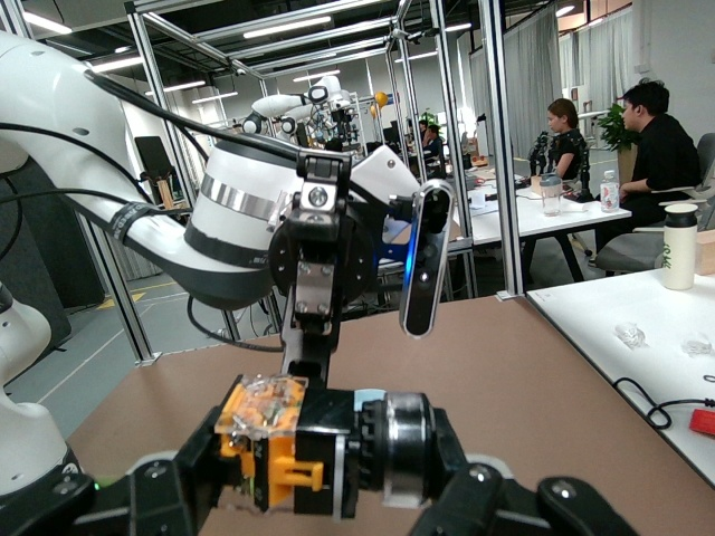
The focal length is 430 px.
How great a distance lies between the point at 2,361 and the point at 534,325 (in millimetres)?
1072

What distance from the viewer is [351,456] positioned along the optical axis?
0.125m

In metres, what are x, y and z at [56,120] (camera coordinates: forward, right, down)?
(0.372, -0.264, -0.130)

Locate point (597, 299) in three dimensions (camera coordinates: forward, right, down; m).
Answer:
(1.201, 0.662, 0.084)

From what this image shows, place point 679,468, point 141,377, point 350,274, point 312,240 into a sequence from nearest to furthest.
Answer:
point 312,240 < point 350,274 < point 679,468 < point 141,377

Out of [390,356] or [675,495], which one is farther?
[390,356]

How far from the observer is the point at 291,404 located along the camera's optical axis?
0.448 ft

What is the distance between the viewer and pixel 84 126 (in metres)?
0.385

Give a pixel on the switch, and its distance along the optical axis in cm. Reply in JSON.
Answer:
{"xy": [297, 446], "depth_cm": 12.4}

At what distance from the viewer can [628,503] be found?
23.38 inches

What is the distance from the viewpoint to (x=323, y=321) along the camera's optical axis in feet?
0.956

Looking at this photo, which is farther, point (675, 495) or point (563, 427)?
point (563, 427)

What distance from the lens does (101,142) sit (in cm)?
39.3

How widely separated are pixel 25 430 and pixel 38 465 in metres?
0.059

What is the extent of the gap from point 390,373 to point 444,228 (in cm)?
79.4

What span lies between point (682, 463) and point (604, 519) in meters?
0.732

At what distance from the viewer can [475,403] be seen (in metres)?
0.858

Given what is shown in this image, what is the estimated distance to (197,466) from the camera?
0.120 metres
